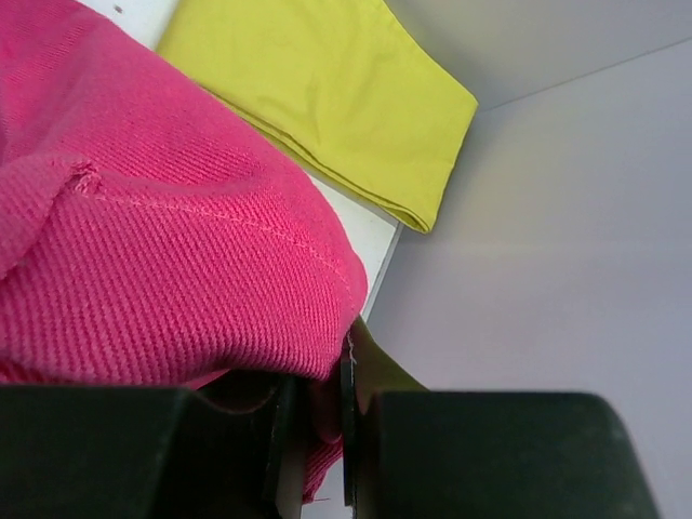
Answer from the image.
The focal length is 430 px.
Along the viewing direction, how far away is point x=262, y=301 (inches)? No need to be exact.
3 inches from the camera.
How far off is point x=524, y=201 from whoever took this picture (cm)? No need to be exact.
I'd estimate 50 centimeters.
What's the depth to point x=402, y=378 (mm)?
About 84 millimeters.
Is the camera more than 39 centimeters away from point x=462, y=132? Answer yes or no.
Yes.
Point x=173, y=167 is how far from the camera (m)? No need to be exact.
Looks like 0.09 meters.
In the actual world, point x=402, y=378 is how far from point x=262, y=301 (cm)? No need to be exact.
They're about 3 centimeters apart.
